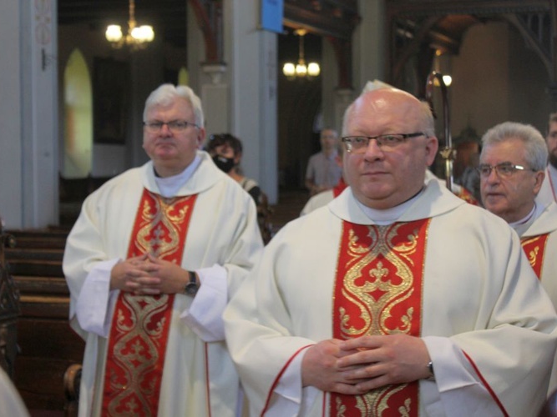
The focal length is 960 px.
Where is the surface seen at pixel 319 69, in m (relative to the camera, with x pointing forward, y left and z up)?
(20.14, -0.86, 2.92)

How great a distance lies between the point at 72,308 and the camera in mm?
3800

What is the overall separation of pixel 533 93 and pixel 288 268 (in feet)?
65.2

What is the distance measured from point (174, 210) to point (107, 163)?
15984mm

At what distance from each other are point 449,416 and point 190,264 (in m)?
1.54

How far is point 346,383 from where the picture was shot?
2.45 m

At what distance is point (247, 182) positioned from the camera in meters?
5.43

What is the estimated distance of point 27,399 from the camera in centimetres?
522

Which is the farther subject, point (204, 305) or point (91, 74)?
point (91, 74)

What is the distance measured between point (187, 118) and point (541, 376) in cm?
180

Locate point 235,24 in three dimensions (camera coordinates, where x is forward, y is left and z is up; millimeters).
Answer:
(13043, 580, 2507)

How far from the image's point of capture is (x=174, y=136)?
3727 millimetres

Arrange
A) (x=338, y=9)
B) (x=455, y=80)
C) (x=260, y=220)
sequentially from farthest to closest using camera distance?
(x=455, y=80) → (x=338, y=9) → (x=260, y=220)

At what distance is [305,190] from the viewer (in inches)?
860

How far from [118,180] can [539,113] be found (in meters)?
18.8

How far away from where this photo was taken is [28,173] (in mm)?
9053

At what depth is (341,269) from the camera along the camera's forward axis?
2.70 meters

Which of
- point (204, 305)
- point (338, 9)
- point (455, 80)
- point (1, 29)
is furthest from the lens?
point (455, 80)

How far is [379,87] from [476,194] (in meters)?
4.08

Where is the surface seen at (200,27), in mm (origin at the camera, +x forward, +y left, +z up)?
(12858, 1054, 2427)

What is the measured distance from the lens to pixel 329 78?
17.9m

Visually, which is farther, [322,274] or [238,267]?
[238,267]

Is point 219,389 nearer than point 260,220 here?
Yes
